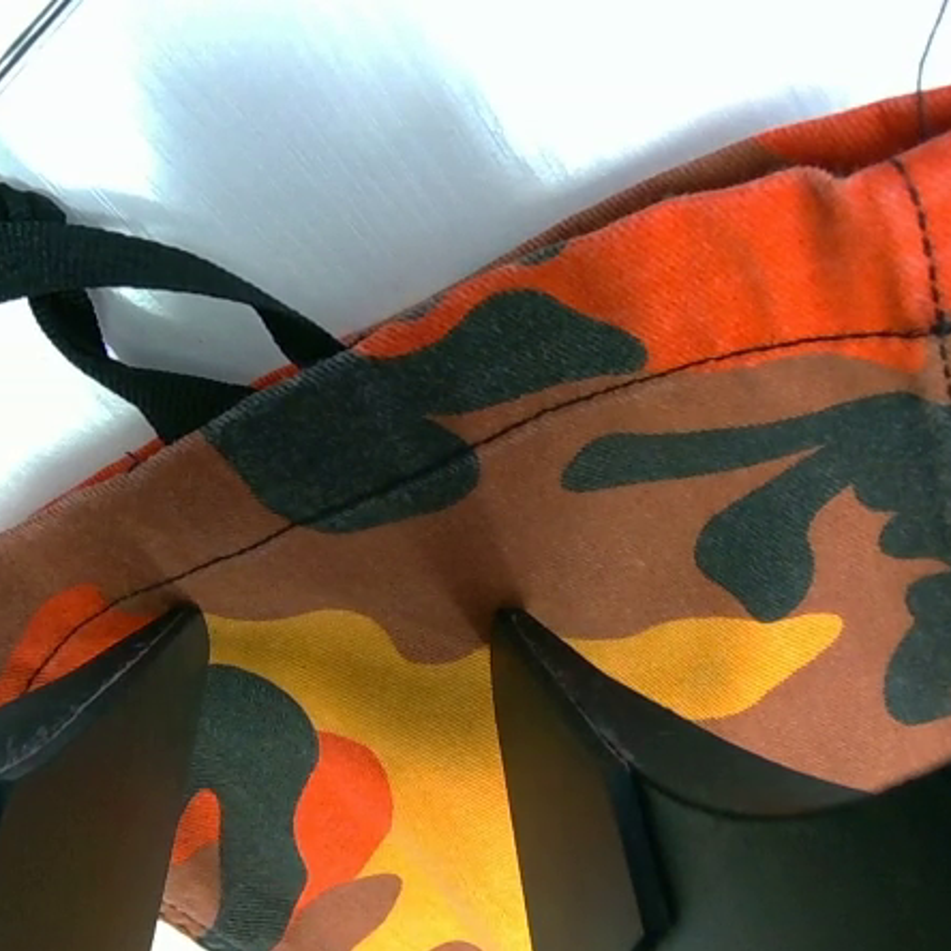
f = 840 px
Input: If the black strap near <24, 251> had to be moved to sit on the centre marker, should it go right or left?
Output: Right
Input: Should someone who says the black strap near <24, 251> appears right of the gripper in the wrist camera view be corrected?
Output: Yes
